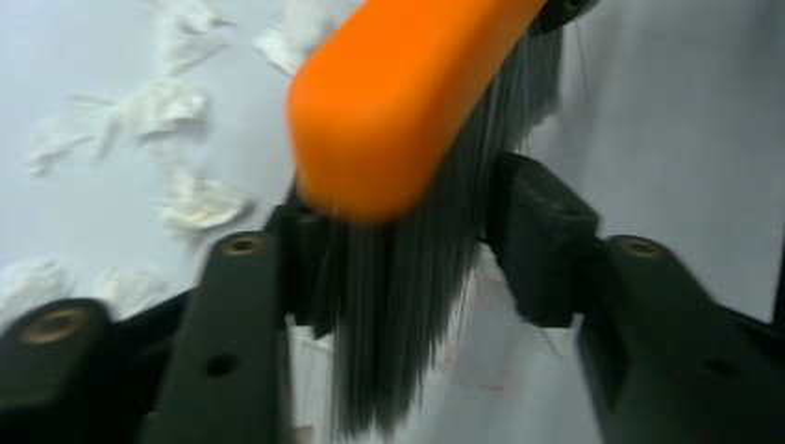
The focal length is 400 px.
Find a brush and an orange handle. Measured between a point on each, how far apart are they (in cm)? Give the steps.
Brush: at (423, 91), depth ≈ 6.8 cm
Orange handle: at (391, 84), depth ≈ 6.7 cm
Gap in the image plane ≈ 0.5 cm
Depth gap = 6.8 − 6.7 = 0.1 cm
Straight-line distance = √(gap in the image plane² + depth gap²) = √(0.5² + 0.1²) = 0.5 cm
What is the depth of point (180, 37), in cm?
24.4
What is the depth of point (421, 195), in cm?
8.2
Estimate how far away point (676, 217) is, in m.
0.17
